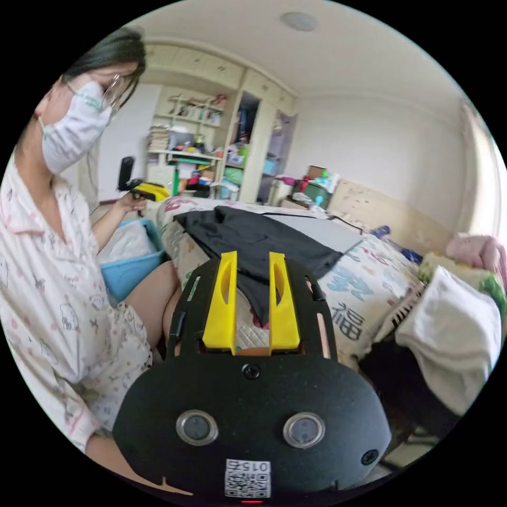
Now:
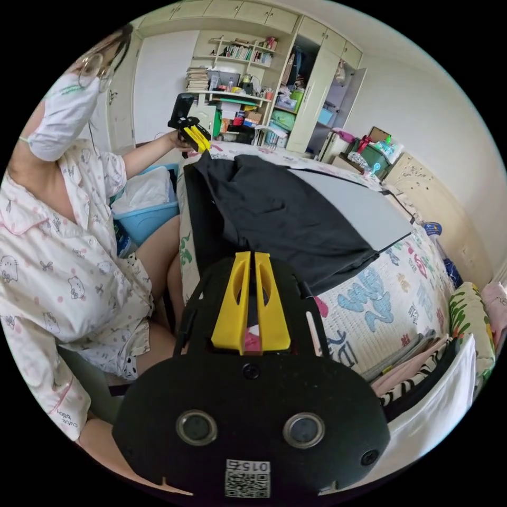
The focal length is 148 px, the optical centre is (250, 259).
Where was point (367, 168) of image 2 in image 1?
[311, 203]
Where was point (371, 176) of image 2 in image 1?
[316, 208]
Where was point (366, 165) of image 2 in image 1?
[310, 200]
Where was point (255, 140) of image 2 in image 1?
[212, 196]
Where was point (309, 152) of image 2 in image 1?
[259, 201]
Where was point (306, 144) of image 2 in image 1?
[255, 195]
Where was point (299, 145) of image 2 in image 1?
[249, 197]
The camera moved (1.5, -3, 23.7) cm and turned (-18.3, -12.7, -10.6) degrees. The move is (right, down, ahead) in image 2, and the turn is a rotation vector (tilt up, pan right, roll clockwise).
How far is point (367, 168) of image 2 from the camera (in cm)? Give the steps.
Same point in image 1: (311, 203)
Lens distortion: too large to triangulate
Estimated depth ≈ 227.9 cm
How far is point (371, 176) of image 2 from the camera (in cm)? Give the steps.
Same point in image 1: (316, 208)
Lens distortion: too large to triangulate
Estimated depth ≈ 222.5 cm
